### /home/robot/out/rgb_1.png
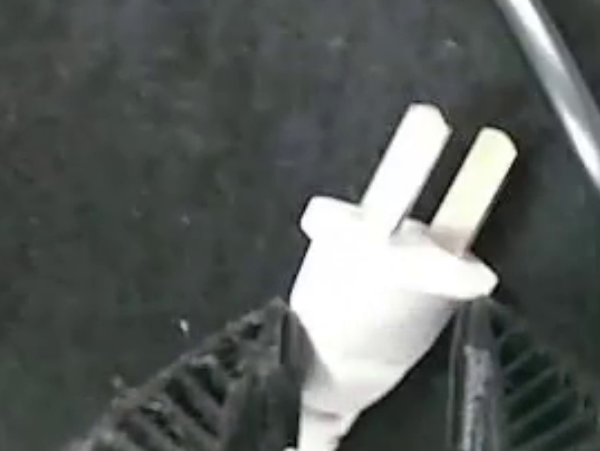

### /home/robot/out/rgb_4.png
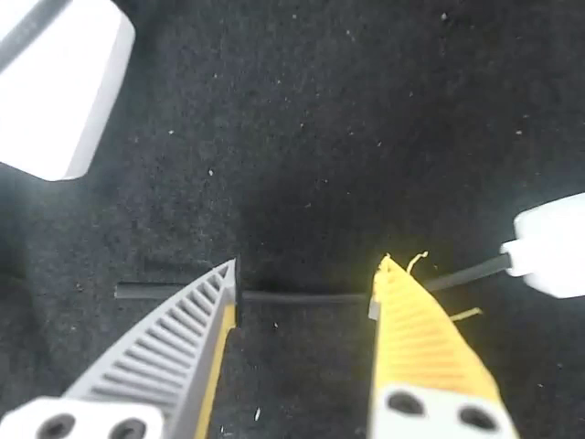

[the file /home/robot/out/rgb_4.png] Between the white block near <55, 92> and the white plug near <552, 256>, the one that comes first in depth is the white block.
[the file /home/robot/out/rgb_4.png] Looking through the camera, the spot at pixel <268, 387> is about 15 centimeters away.
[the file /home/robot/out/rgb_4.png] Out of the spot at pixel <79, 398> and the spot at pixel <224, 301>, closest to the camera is the spot at pixel <79, 398>.
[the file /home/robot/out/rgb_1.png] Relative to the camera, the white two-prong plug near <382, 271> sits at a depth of 11 centimeters.
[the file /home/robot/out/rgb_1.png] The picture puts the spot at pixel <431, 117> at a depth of 12 centimeters.
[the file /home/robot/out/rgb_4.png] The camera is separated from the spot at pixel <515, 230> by 15 centimeters.
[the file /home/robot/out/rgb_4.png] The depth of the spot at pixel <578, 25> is 14 centimeters.
